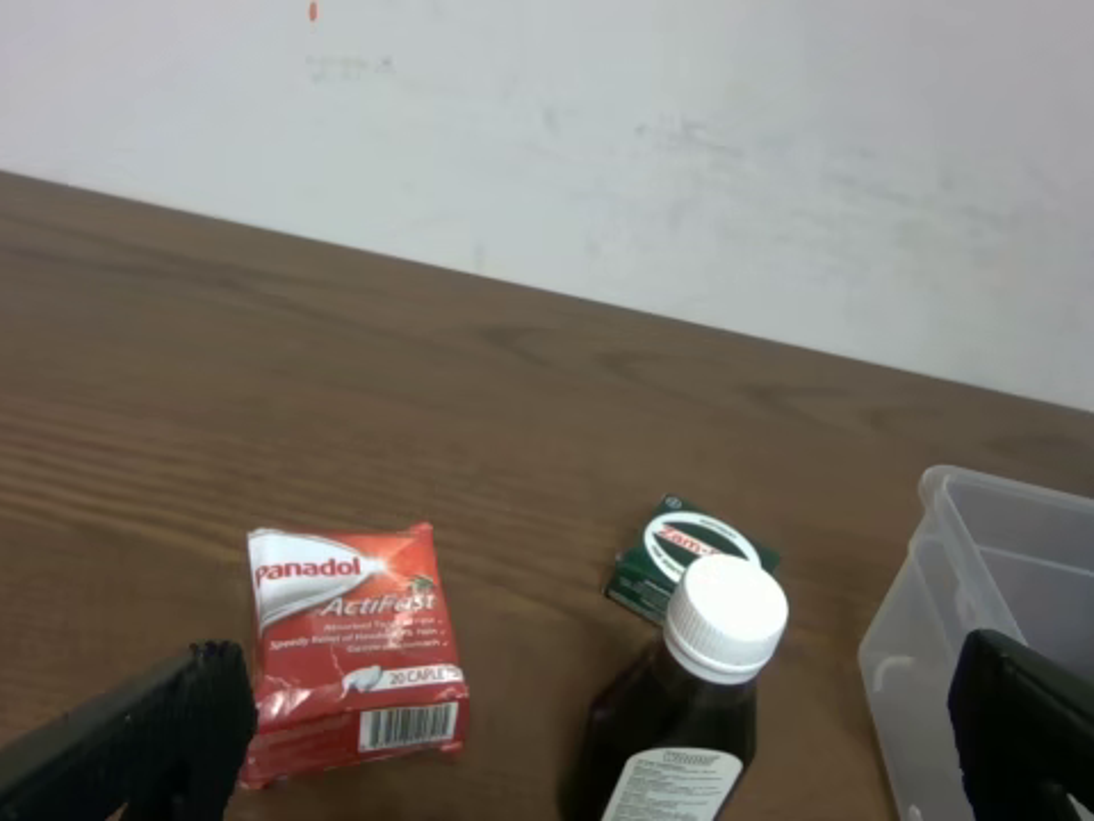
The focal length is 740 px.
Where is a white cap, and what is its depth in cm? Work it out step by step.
Position in the image: (728, 603)
Endpoints: (698, 673), (753, 563)
Apparent span = sqrt((753 - 698)^2 + (673 - 563)^2) = 123 px
Physical span: about 3.3 cm
Depth = focal length * physical span / apparent span = 740 * 3.3 / 123 = 19.9 cm
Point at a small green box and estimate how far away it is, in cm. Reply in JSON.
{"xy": [682, 534], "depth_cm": 34.8}
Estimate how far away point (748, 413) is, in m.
0.516
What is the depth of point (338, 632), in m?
0.248
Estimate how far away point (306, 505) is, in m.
0.345
